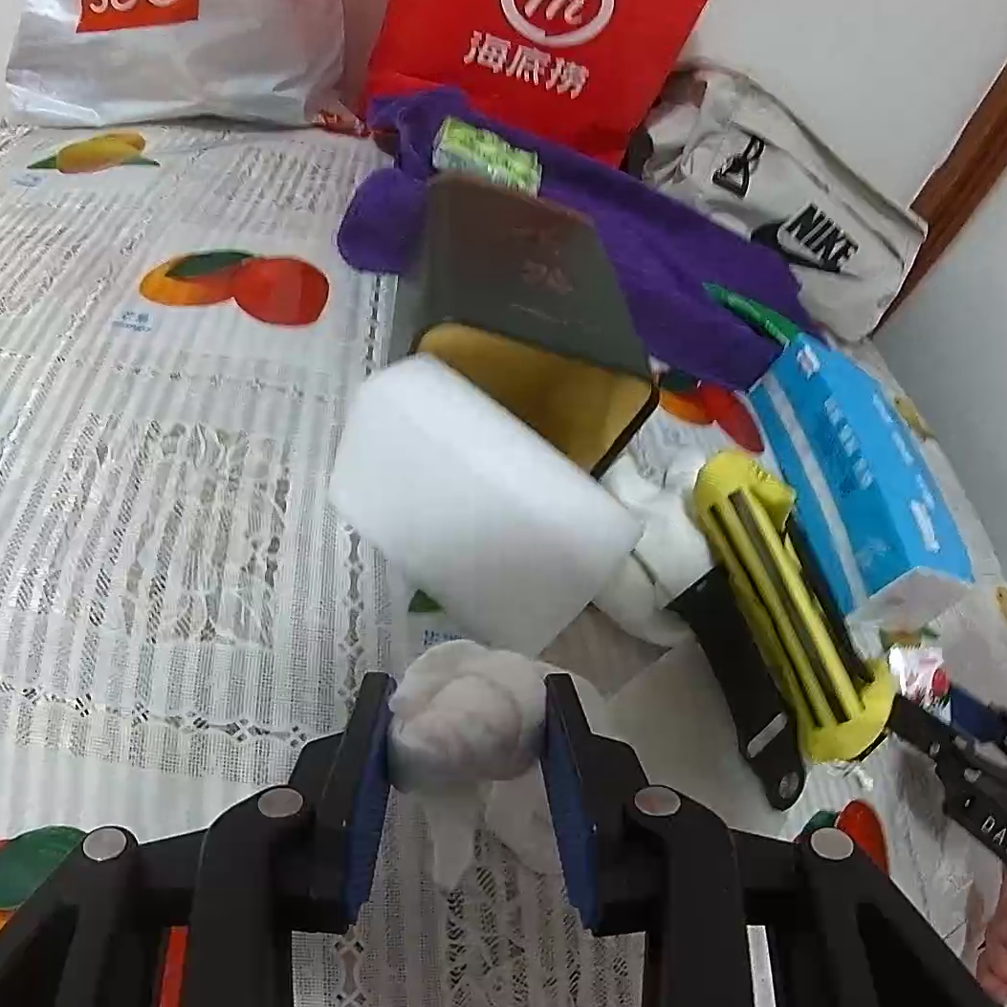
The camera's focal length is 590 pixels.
What would a ruler say the white foam block at (467, 501) is, lengthwise? I need it in centimetres. Answer: 8.1 cm
When you look at this picture and think about how far things are from the camera, which would you say is nearer, the small green tissue packet at (462, 147) or the white foam block at (467, 501)? Answer: The white foam block
